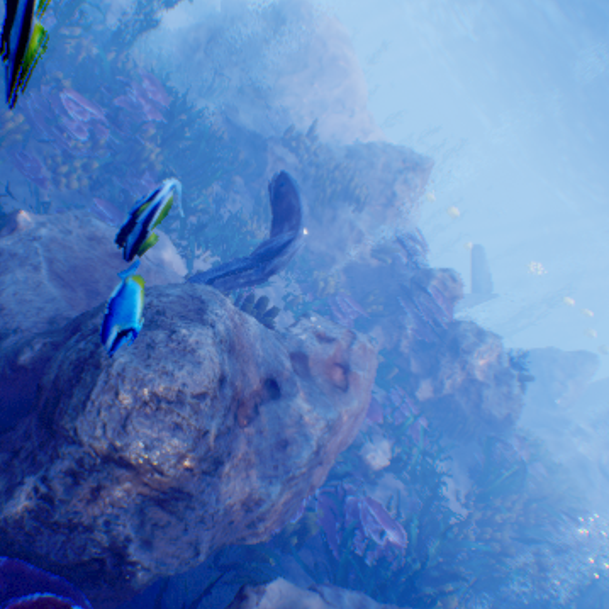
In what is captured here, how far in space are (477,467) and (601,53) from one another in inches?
809

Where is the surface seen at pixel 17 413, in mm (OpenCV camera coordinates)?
(-2842, 1076, 4995)

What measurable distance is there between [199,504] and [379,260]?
394 inches

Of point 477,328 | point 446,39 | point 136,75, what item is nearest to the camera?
point 136,75

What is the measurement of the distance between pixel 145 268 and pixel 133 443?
3.80 metres

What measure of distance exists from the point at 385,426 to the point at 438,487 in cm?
152

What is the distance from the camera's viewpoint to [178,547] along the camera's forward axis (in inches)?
187

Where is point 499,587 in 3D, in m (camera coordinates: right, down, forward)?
(3.66, 5.47, 10.95)

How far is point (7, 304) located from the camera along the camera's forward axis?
18.5ft

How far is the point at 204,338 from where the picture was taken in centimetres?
495

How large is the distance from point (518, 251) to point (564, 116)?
88.1 feet

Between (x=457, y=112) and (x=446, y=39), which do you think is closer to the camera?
(x=446, y=39)

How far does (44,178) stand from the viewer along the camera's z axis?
927 centimetres

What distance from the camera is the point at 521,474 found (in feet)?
39.3

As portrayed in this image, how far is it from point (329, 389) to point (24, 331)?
12.7 ft

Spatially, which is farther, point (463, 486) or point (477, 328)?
point (477, 328)

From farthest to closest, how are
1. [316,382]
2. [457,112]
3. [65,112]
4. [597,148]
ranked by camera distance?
[457,112], [597,148], [65,112], [316,382]

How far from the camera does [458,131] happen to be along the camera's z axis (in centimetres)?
8413

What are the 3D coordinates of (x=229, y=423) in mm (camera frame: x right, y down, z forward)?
(-766, 1181, 5293)

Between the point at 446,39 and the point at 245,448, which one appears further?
the point at 446,39

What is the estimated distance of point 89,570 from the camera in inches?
169

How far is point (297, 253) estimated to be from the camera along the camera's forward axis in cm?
809

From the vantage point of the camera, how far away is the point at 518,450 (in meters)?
12.6
